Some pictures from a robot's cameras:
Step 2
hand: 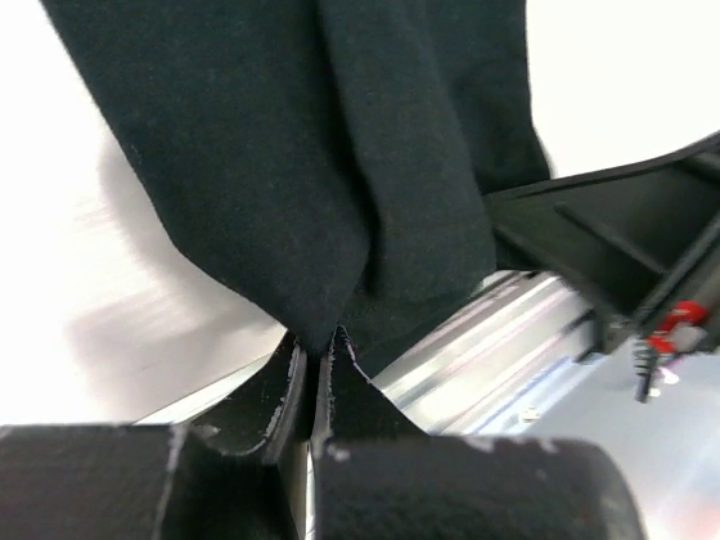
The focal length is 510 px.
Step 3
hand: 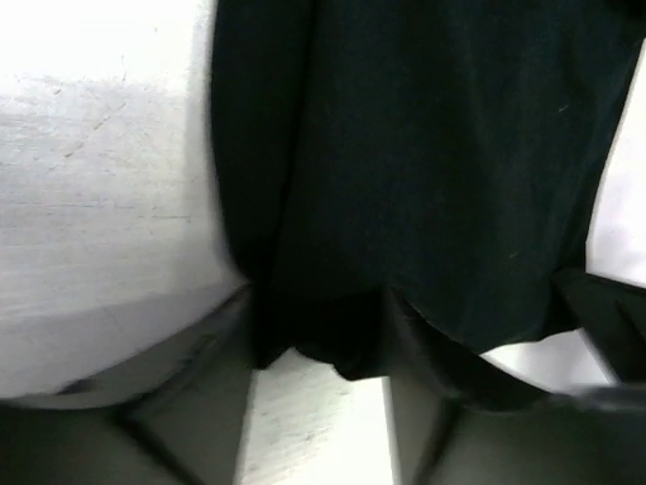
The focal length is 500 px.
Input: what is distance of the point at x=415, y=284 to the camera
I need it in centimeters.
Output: 18.3
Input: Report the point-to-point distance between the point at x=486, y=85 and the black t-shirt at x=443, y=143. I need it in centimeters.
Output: 3.7
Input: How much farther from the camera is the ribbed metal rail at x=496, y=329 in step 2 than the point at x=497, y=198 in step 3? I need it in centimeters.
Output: 8.5
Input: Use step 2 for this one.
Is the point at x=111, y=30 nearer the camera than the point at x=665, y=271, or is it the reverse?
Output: point at x=111, y=30
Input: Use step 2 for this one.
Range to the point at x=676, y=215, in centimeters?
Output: 18.9
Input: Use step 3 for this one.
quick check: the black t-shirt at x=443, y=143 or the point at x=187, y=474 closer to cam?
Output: point at x=187, y=474
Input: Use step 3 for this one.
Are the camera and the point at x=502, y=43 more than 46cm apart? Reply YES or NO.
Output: NO
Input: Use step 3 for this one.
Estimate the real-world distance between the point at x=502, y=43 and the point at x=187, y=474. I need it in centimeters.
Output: 19.3
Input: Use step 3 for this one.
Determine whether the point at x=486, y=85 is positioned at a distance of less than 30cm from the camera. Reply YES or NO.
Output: YES
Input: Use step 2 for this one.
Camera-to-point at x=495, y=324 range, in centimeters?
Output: 28.7
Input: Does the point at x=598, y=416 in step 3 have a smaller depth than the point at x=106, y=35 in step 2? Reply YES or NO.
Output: YES
